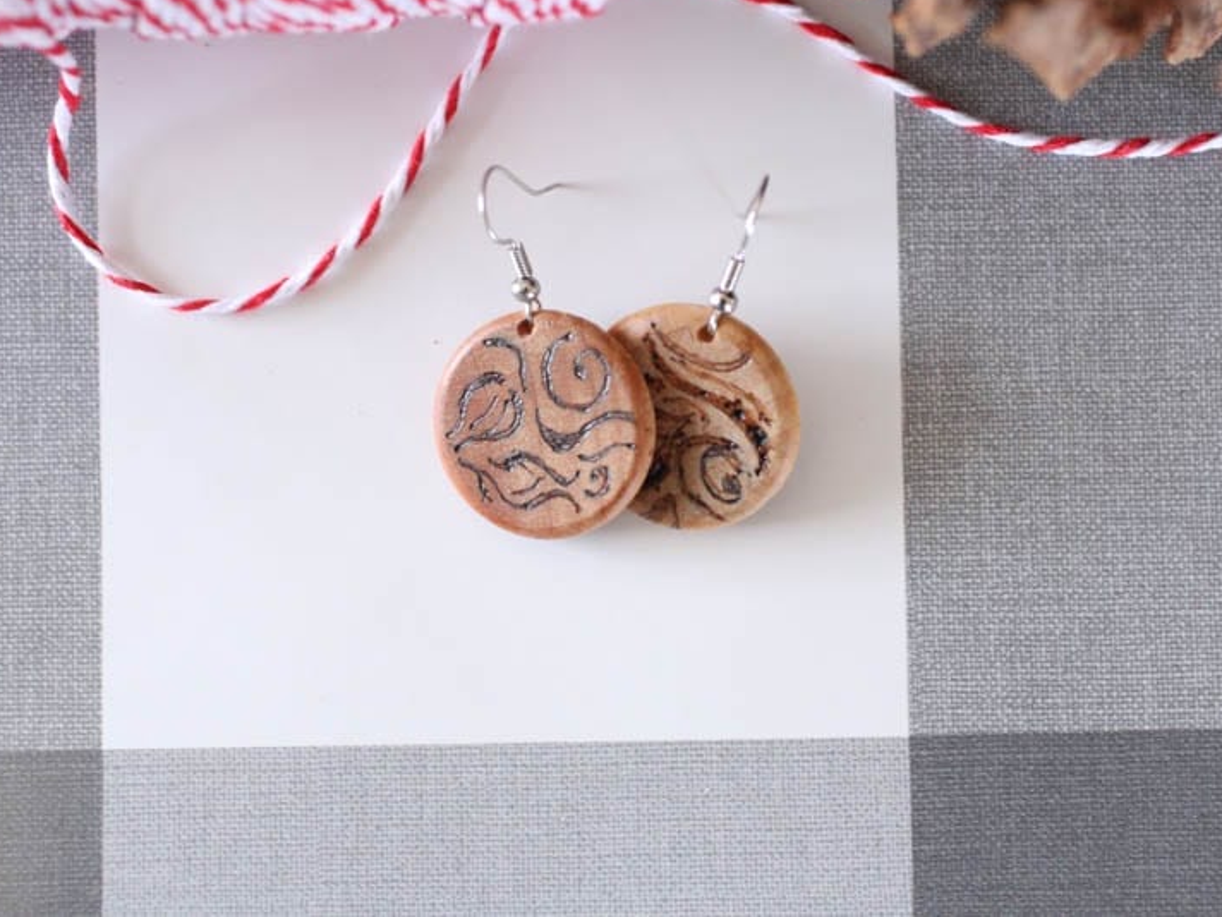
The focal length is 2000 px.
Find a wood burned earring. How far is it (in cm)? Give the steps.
Location: (541, 412)
Opposite edges: (488, 169), (568, 534)
Apparent size = √((568 − 488)² + (534 − 169)²) = 374 px
Actual size ≈ 4.2 cm
Distance from the camera = focal length × actual size / apparent size = 2000 × 4.2 / 374 = 22.5 cm
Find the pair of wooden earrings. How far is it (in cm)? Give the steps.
Location: (613, 409)
Opposite edges: (436, 406), (795, 412)
Apparent size = √((795 − 436)² + (412 − 406)²) = 359 px
Actual size ≈ 4.0 cm
Distance from the camera = focal length × actual size / apparent size = 2000 × 4.0 / 359 = 22.3 cm
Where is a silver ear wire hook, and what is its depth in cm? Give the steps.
Location: (735, 267)
Opposite edges: (709, 335), (764, 176)
Apparent size = √((764 − 709)² + (335 − 176)²) = 168 px
Actual size ≈ 1.9 cm
Distance from the camera = focal length × actual size / apparent size = 2000 × 1.9 / 168 = 22.6 cm
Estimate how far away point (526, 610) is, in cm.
23.6
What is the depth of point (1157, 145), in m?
0.233
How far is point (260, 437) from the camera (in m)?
0.235
